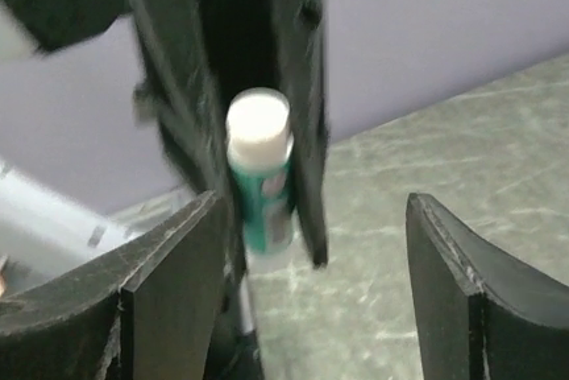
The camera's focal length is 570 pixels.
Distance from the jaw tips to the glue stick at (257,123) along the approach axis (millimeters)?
29
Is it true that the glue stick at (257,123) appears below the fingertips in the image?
no
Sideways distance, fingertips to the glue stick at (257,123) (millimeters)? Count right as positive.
-19
